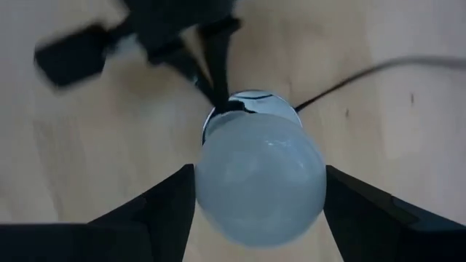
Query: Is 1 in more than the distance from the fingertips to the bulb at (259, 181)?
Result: yes
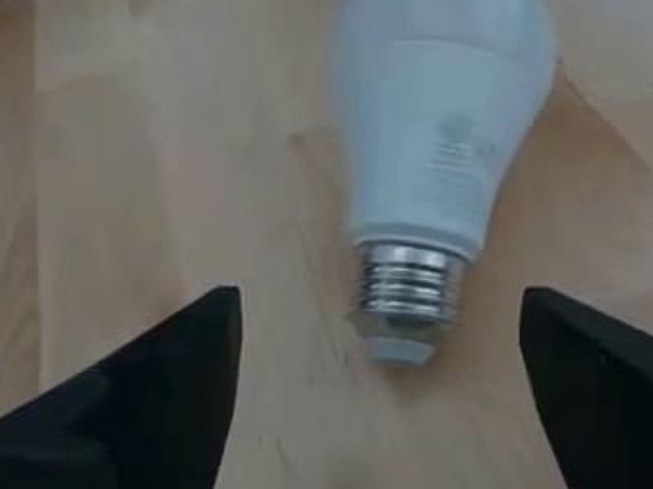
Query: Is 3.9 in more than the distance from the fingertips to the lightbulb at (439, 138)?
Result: yes
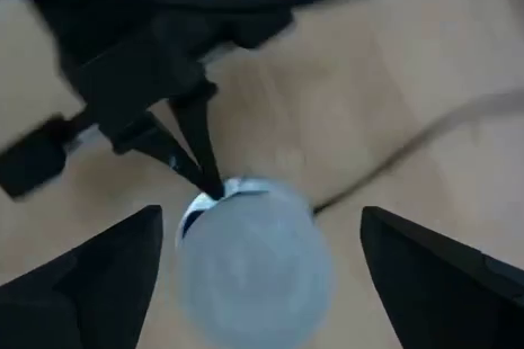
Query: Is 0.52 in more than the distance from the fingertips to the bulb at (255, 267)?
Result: no
